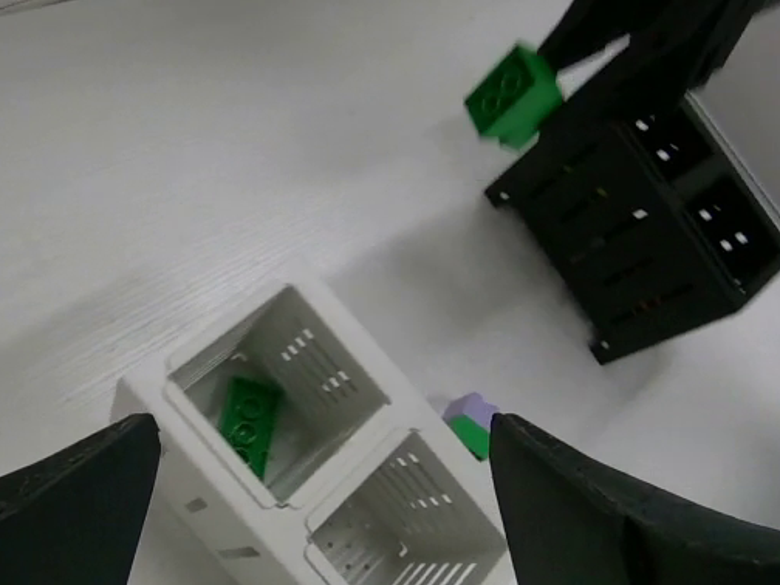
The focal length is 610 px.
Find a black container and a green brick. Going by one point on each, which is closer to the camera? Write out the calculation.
Black container: at (639, 209), depth ≈ 43.8 cm
Green brick: at (519, 93), depth ≈ 34.5 cm
Depths: 34.5 < 43.8
Answer: green brick
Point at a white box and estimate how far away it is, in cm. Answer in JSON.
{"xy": [364, 542], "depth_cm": 37.8}
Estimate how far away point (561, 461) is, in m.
0.107
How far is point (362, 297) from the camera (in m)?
0.459
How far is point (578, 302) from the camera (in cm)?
54.2
